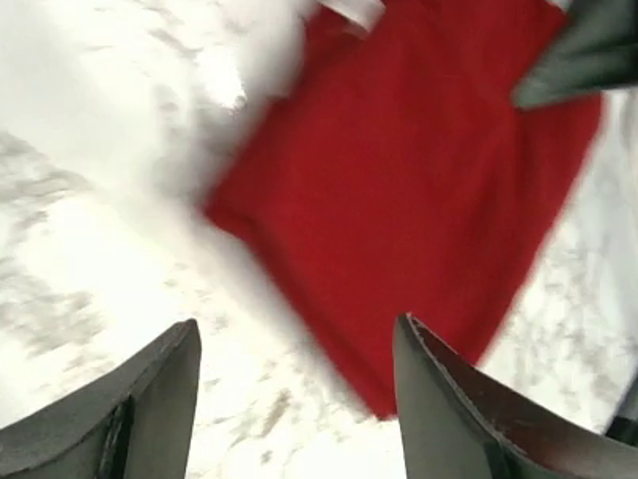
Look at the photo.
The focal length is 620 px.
- Between the point at (x=591, y=13) and the point at (x=262, y=462), what's the distance in inches? Leave out the unit.
= 11.8
- How much extra distance from the camera does the point at (x=500, y=317) have compared with the point at (x=70, y=79) in inches? Leave out the unit.
= 6.2
- which of the point at (x=262, y=462) and the point at (x=591, y=13) does the camera see from farther away
= point at (x=591, y=13)
- Not the pixel distance, the real one: how far is the point at (x=70, y=79) from the point at (x=500, y=317) in inches? Leave out the unit.
= 10.9
- Which one's nearer, the point at (x=232, y=43) or the point at (x=544, y=380)?
= point at (x=232, y=43)
